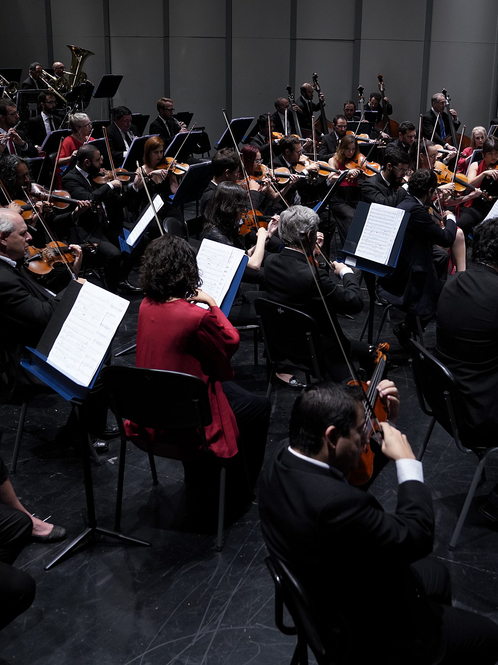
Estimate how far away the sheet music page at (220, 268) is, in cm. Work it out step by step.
Edge pixels: (243, 250), (218, 307)
Actual span ≈ 35.5 cm
Span in pixels = √((243 - 218)² + (307 - 250)²) = 62 px
Focal length ≈ 740 px
Depth = focal length × actual span / span in pixels = 740 × 35.5 / 62 = 423.7 cm
